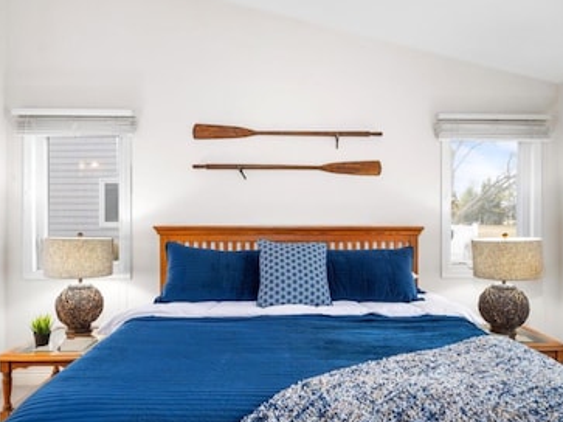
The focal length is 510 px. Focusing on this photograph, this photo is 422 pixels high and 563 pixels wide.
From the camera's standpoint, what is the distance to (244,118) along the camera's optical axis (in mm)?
3919

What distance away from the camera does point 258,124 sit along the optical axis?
392 centimetres

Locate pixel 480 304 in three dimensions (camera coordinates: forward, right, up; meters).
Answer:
(3.43, 1.34, -0.64)

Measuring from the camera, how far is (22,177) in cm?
391

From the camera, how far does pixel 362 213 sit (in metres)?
3.93

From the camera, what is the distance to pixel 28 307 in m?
3.89

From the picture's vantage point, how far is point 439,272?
3965 millimetres

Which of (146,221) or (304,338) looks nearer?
(304,338)

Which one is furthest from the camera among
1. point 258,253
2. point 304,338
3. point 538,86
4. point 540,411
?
point 538,86

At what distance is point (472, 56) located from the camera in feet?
12.6

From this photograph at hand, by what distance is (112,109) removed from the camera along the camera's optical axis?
383cm

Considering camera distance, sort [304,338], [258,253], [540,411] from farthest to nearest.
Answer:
[258,253] → [304,338] → [540,411]

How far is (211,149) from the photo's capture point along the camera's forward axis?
391cm

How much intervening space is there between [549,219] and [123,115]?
3.35m

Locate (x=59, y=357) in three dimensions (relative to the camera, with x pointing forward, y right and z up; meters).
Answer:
(3.00, -1.31, -0.86)

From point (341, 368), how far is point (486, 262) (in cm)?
196

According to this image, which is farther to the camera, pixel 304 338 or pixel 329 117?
pixel 329 117

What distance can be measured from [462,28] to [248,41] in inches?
61.3

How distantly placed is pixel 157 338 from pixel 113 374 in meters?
0.52

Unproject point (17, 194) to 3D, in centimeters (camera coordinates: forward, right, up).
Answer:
(392, -202, 12)

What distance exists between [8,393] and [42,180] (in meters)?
1.69

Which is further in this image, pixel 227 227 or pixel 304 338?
pixel 227 227

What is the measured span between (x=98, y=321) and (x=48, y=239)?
810 millimetres
